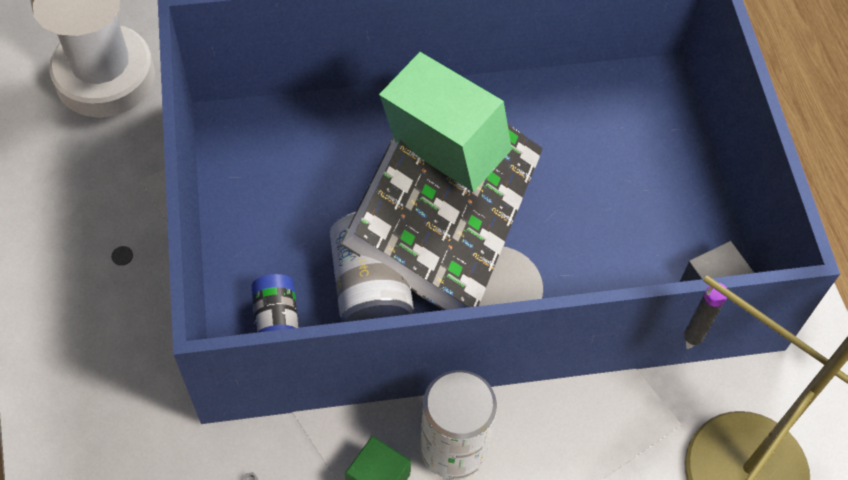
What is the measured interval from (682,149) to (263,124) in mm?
475

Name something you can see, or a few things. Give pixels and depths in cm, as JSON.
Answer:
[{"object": "can", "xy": [457, 424], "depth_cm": 104.3}, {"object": "marker", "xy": [703, 317], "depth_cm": 100.1}]

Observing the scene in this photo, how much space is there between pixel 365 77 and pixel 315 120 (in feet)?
0.25

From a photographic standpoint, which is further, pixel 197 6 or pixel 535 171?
pixel 535 171

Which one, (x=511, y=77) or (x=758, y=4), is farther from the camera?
(x=758, y=4)

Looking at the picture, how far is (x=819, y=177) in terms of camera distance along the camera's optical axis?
2.39m

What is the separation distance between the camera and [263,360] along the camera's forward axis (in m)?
1.06

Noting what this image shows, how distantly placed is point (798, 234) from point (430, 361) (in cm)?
37.1

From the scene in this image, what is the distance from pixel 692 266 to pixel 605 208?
132 mm

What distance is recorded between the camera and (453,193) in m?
1.21

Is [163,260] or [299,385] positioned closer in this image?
[299,385]

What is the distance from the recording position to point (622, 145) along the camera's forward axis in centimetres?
133.9

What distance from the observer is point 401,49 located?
1.32 metres

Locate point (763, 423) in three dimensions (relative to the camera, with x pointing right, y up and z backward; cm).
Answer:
(33.5, -18.1, -116.7)

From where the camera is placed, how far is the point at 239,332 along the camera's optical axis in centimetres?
121.3

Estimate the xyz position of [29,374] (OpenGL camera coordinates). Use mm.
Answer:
(-396, -135, -1188)

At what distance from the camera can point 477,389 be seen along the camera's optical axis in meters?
1.06

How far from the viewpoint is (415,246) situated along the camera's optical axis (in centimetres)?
117.1
